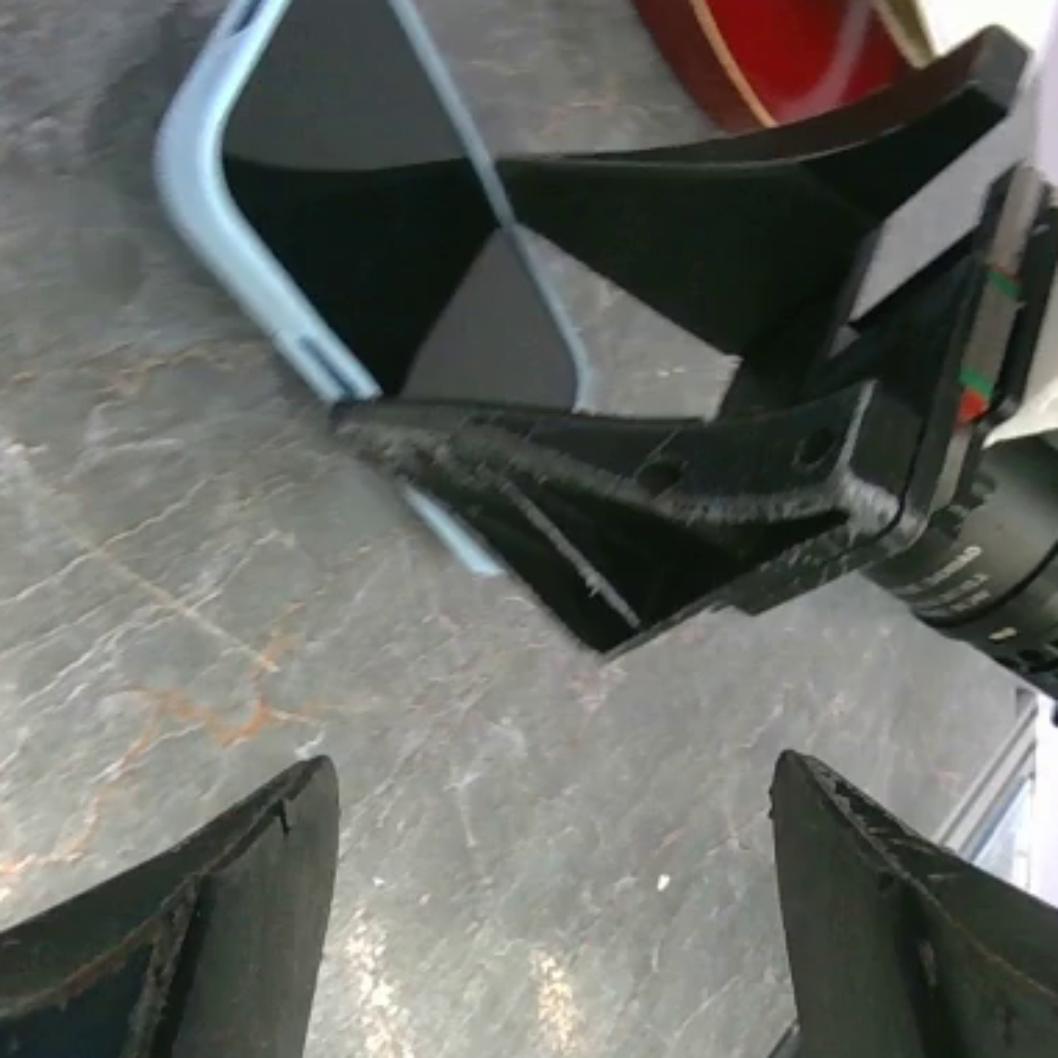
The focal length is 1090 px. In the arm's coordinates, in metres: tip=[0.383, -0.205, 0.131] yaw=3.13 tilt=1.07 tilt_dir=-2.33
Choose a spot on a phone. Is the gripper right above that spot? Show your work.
Phone: pixel (323, 170)
Going straight down, the gripper lands at: (101, 656)
Gap right in the picture ≈ 0.032 m
Gap up in the picture ≈ 0.095 m
Picture right, in the arm's axes = (cos(yaw), sin(yaw)) = (cos(3.13), sin(3.13)) = (-1.000, 0.012)
Picture up, in the arm's axes = (-sin(yaw), cos(yaw)) = (-0.012, -1.000)
Move = gap right × picture right + gap up × picture up = 0.032 × (-1.000, 0.012) + 0.095 × (-0.012, -1.000) = (-0.033, -0.095) m
Target = tip + move = (0.383, -0.205) + (-0.033, -0.095) = (0.350, -0.300) m
Distance to move = √((-0.033)² + (-0.095)²) = 0.101 m
Lined up (within 0.02 m)? 0.101 ≥ 0.02, so no
